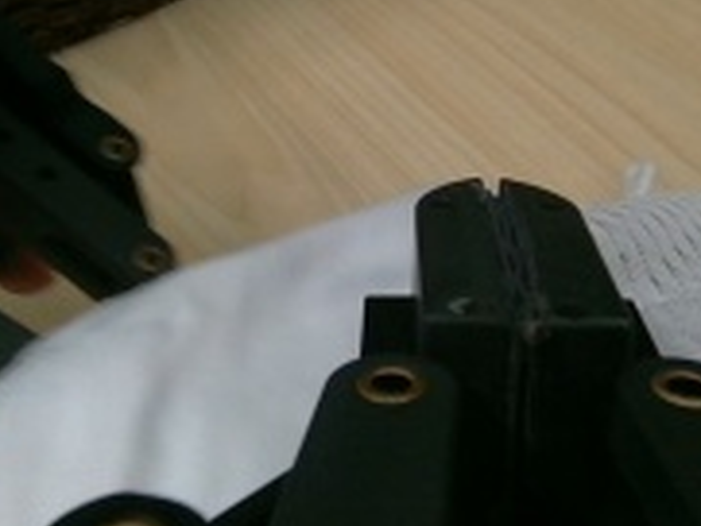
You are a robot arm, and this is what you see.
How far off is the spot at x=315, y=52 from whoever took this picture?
Close to 32.6 centimetres.
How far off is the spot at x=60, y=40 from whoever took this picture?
Close to 33.3 centimetres.
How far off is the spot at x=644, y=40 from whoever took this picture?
Close to 31.4 centimetres.
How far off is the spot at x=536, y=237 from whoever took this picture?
Close to 9.0 centimetres.
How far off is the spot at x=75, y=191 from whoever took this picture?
Close to 15.4 centimetres.
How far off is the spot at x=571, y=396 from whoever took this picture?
Close to 7.6 centimetres.
